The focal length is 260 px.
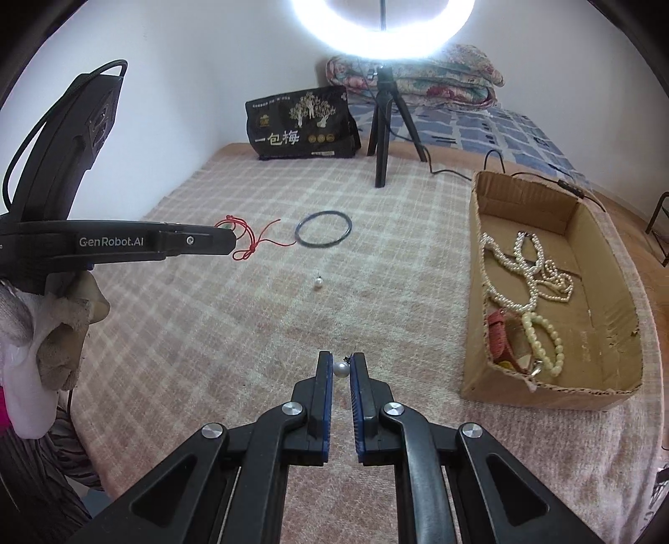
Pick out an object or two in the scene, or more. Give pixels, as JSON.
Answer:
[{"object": "bead bracelet", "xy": [544, 339]}, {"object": "pearl earring", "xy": [341, 369]}, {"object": "cardboard box", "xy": [477, 293]}]

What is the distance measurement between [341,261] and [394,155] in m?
0.306

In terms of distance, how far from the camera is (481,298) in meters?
0.150

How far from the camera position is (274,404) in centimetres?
18.5

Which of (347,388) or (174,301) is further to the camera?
(174,301)

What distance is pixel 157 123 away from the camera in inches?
15.41

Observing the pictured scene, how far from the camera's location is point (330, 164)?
17.35 inches

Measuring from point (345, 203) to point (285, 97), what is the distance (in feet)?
0.959

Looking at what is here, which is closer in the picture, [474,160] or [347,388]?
[347,388]

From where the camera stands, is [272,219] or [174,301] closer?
[174,301]

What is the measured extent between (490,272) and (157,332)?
373 millimetres

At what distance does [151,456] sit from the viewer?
15.6cm

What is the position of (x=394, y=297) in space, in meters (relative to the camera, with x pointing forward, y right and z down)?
(0.234, 0.053, 0.006)

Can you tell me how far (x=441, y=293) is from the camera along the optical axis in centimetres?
22.9

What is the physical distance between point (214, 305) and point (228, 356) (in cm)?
6.9

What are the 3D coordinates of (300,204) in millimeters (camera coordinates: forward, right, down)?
(359, -52, -126)

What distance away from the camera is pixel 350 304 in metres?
0.236

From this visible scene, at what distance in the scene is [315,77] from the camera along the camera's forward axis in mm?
844
